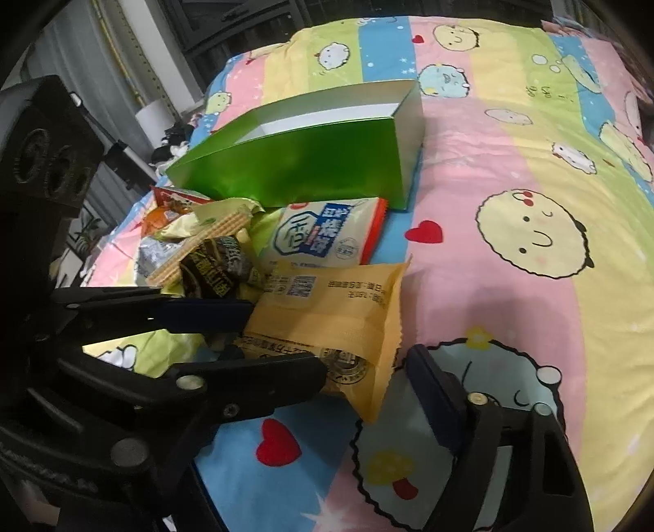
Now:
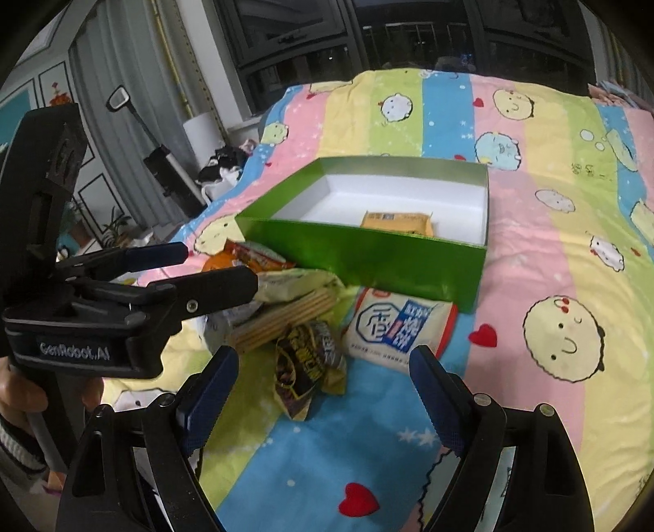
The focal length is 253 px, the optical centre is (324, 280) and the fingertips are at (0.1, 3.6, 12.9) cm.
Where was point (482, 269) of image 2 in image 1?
[403, 154]
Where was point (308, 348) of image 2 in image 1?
[210, 258]
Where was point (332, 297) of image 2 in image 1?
[246, 215]
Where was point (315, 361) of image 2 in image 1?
[217, 270]
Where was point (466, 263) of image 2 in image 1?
[380, 143]
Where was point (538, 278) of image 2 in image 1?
[490, 175]
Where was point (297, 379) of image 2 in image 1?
[203, 296]
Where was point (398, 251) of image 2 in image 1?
[313, 155]
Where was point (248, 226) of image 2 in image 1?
[176, 173]
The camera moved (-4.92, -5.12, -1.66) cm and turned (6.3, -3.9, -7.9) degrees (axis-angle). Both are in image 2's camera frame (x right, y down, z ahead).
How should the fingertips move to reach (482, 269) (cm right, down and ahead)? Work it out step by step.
In image 1: (403, 154)
Lens distortion: too large to triangulate
Depth ≈ 15.6 cm
Right of the camera ≈ 11.3 cm
Down from the camera ≈ -0.8 cm
Offset = (right, down, depth) − fingertips = (11.3, -0.8, 15.6) − (0.1, 3.6, 12.9) = (11.2, -4.4, 2.7) cm
Between the fingers? no
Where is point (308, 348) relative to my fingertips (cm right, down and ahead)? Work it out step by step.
In image 1: (210, 258)
Lens distortion: too large to triangulate
Depth ≈ 16.4 cm
Right of the camera = (x − centre x) × depth / focal length = (308 − 324) × 16.4 / 253 = -1.0 cm
Down from the camera = (y − centre y) × depth / focal length = (348 − 280) × 16.4 / 253 = 4.4 cm
Offset = (right, down, depth) − fingertips = (-1.0, 4.4, 16.4) − (0.1, 3.6, 12.9) = (-1.1, 0.8, 3.5) cm
Between the fingers? no
